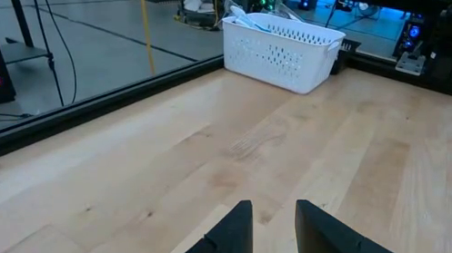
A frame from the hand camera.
[request] Along the gripper's forward direction, how far do the fingertips have left to the white basket at (281, 52)?
A. 15.9 inches
B. 34.6 inches
[reply] A
[request] Gripper pointing at the white basket at (281, 52) with under 1.6 inches of offset from its axis?
A. Yes
B. No
[reply] B
